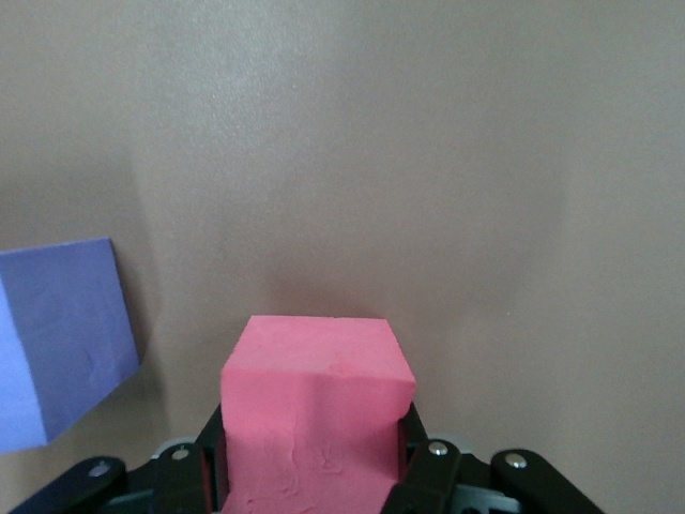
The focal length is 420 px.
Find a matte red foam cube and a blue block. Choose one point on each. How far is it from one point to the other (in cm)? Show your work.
Matte red foam cube: pixel (317, 390), depth ~ 12.2 cm
Blue block: pixel (67, 347), depth ~ 14.0 cm
Difference in the image plane ~ 8.7 cm
Depth difference = 14.0 - 12.2 = 1.8 cm
Total distance = sqrt(difference in the image plane**2 + depth difference**2) = sqrt(8.7**2 + 1.8**2) = 8.9 cm
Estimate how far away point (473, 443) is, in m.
0.20
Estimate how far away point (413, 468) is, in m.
0.10
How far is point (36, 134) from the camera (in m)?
0.17
